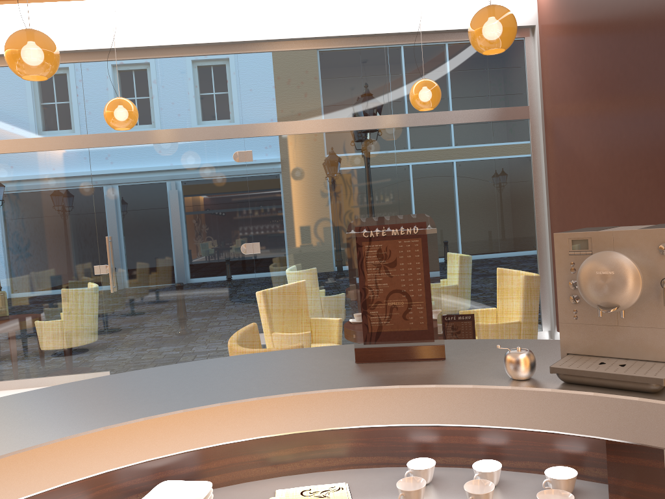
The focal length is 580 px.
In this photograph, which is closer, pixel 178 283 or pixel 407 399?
pixel 407 399

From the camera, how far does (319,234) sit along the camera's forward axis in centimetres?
633

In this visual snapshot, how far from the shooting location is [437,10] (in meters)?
6.24

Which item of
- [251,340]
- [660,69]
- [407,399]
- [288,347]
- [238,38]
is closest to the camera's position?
[407,399]

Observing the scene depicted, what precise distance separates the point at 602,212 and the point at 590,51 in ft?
4.90

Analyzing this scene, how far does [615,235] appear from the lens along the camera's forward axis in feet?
4.33

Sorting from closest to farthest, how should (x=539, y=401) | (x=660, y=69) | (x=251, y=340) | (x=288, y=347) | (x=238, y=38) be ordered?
(x=539, y=401) < (x=288, y=347) < (x=251, y=340) < (x=660, y=69) < (x=238, y=38)

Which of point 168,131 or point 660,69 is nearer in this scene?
point 660,69

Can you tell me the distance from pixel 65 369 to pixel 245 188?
2740 mm

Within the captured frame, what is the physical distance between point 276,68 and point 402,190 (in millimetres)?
1905

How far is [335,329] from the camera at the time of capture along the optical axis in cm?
501

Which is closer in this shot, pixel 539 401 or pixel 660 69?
pixel 539 401

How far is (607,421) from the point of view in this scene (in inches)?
48.2

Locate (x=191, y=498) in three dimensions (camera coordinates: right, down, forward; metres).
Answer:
(-0.33, 0.58, 1.35)

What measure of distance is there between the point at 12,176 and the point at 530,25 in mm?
5809

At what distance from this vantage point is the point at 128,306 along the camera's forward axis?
6206mm

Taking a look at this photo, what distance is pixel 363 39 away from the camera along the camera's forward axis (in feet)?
20.6

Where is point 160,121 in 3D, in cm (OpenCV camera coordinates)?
(-184, -137, 615)

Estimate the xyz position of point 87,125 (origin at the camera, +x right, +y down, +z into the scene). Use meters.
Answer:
(-2.60, -1.32, 6.10)

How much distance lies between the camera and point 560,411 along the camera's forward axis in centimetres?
128

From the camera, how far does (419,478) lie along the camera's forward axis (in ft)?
4.63

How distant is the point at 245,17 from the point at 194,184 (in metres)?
1.85

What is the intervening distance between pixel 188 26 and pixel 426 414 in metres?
5.68
